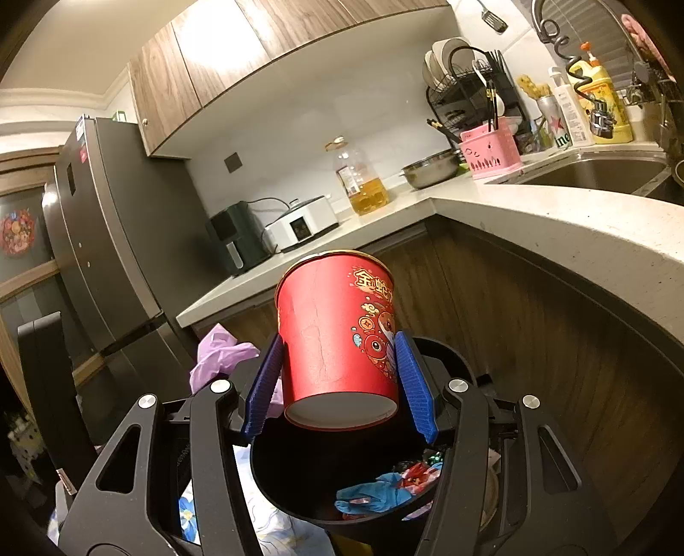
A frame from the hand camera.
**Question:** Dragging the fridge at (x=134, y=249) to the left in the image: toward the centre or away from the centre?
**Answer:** away from the centre

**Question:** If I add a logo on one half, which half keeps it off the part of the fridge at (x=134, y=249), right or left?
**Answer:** right

